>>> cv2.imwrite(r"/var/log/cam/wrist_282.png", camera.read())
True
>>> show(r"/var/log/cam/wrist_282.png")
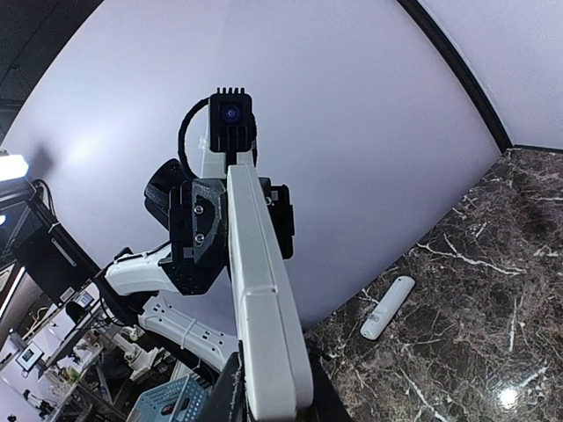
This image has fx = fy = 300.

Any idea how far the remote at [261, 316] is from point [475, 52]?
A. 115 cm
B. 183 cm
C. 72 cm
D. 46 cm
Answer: C.
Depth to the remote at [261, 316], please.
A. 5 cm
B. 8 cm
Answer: B.
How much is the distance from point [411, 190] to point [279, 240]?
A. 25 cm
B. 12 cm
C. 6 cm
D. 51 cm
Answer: D.
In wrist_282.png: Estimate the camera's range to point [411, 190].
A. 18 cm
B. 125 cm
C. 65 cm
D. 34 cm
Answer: C.
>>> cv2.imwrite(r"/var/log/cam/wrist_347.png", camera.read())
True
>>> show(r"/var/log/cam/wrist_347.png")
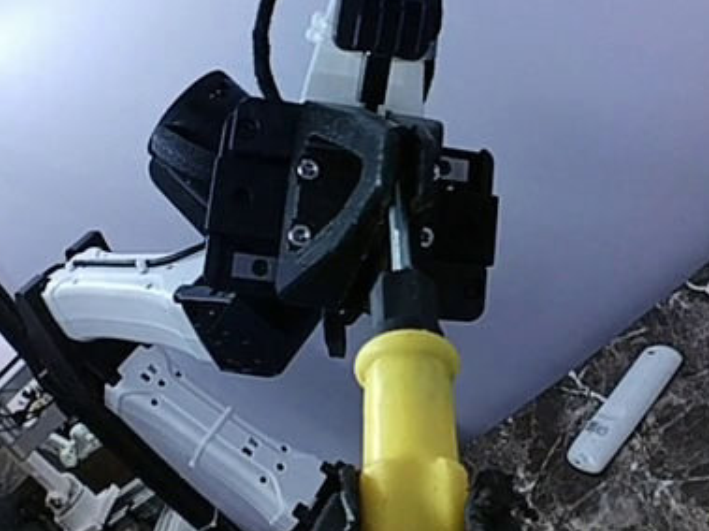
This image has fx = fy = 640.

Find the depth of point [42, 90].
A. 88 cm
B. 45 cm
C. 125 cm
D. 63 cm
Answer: D.
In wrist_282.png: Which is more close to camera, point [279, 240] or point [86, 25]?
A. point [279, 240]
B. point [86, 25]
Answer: A.
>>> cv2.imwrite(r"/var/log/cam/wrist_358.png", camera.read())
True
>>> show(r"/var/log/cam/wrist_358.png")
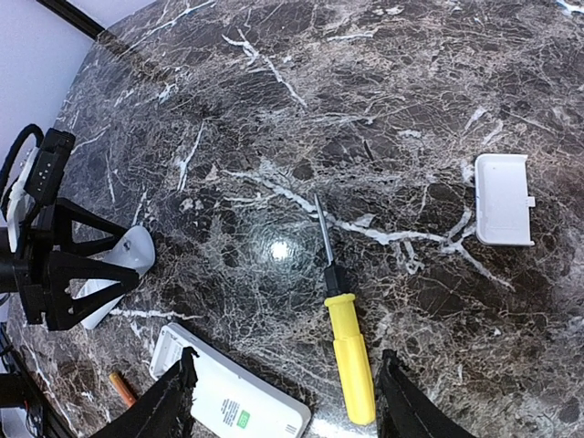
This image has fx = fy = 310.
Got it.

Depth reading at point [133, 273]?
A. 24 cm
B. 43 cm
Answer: A.
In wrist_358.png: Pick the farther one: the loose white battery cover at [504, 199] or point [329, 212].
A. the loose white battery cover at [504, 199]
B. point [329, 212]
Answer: B.
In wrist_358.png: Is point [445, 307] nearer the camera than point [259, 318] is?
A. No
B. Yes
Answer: B.
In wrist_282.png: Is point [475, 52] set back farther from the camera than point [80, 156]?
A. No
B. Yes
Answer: A.
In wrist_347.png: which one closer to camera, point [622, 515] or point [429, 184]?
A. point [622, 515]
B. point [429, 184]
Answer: B.
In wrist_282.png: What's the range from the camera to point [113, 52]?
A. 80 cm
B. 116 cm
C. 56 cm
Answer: C.
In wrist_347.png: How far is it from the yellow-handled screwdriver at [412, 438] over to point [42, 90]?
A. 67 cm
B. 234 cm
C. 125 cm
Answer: A.
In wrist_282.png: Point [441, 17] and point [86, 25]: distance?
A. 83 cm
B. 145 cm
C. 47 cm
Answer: A.
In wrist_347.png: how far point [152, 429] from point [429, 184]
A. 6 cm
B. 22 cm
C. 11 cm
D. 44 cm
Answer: D.
